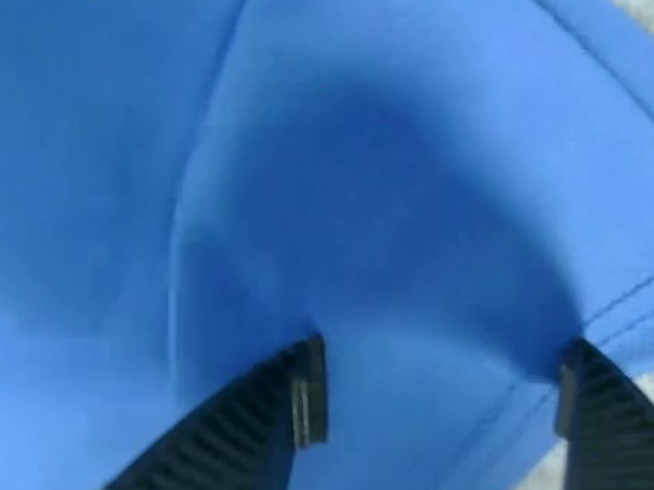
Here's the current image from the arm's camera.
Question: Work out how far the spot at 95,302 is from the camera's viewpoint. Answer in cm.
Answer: around 12.3 cm

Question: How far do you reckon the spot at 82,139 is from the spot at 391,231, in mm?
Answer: around 52 mm

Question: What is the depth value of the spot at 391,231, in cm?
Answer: around 11.2 cm

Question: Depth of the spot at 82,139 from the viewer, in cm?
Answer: around 10.8 cm

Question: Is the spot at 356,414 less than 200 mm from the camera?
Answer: yes

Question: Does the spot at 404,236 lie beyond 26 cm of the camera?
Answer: no

